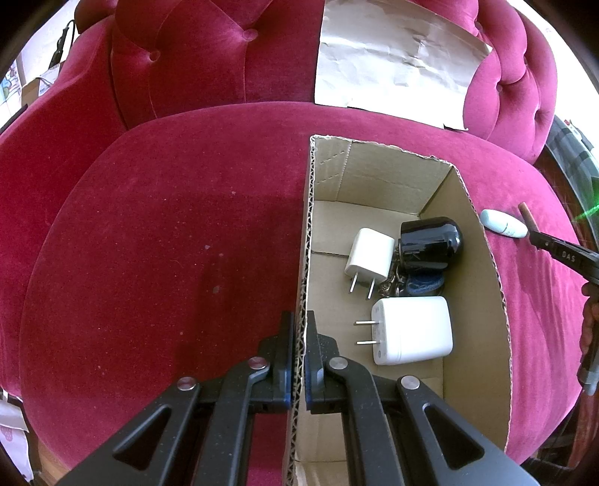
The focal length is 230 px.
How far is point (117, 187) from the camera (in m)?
0.22
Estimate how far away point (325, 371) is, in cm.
7.6
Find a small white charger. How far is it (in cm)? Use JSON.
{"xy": [371, 255], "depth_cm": 14.7}
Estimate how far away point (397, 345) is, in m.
0.12
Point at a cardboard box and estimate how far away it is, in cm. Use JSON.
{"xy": [360, 184], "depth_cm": 17.9}
